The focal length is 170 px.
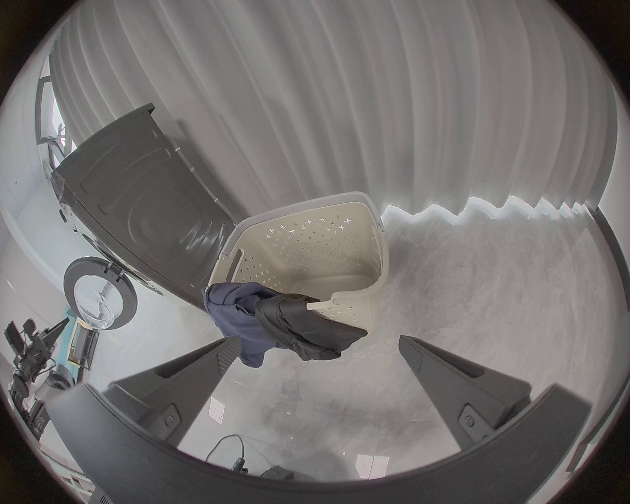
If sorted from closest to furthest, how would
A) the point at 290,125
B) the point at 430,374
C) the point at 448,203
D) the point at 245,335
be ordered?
the point at 430,374 → the point at 245,335 → the point at 290,125 → the point at 448,203

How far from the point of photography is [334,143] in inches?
21.54

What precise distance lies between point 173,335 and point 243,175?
97.6cm

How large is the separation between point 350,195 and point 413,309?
406 millimetres

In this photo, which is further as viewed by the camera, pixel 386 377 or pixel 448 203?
pixel 448 203

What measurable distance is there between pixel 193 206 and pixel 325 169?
0.507 meters

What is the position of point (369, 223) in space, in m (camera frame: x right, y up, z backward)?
(0.121, 0.063, -0.374)

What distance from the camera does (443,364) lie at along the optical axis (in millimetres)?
57

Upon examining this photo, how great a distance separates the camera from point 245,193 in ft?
2.561

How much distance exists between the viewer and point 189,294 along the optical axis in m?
0.494

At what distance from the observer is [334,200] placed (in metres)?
0.393

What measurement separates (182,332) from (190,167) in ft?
2.744

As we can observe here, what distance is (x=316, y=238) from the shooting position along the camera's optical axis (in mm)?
495

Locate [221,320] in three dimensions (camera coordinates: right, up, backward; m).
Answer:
(-0.182, -0.132, -0.290)

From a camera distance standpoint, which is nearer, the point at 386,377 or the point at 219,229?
the point at 386,377

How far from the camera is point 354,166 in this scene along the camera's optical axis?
1.914 ft

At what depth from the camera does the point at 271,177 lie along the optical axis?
2.235 ft
